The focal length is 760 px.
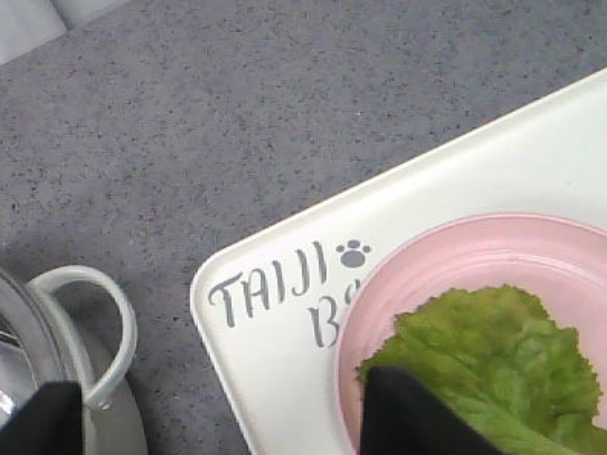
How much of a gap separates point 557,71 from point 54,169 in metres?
0.357

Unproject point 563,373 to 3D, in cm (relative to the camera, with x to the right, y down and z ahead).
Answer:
(13.6, 7.7, 42.1)

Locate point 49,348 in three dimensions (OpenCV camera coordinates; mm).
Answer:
(-116, 56, 337)

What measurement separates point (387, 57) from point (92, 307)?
27.3 centimetres

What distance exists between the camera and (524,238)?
47.8 centimetres

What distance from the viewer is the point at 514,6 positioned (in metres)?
0.563

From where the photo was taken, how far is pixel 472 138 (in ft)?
1.655

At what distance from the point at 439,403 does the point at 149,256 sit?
16.37 inches

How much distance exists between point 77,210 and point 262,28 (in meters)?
0.200

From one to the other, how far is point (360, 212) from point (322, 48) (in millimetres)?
144

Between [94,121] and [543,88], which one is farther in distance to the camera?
[94,121]

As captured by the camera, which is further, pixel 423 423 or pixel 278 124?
pixel 278 124

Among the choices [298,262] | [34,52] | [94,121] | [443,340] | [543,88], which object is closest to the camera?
[443,340]

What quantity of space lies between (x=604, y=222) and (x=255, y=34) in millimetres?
280

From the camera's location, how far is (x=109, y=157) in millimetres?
546

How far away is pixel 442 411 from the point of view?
104 mm

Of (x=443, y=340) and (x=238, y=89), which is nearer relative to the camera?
(x=443, y=340)

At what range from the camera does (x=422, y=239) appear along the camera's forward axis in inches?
18.99

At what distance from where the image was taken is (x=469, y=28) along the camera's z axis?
1.835 ft

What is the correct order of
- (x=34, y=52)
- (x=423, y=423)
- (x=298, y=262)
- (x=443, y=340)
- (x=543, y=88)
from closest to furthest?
(x=423, y=423) < (x=443, y=340) < (x=298, y=262) < (x=543, y=88) < (x=34, y=52)

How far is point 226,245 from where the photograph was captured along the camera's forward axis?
1.640 feet

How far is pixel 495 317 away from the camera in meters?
0.439

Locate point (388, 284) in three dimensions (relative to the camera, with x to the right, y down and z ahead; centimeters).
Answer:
(5.1, 3.5, 47.2)
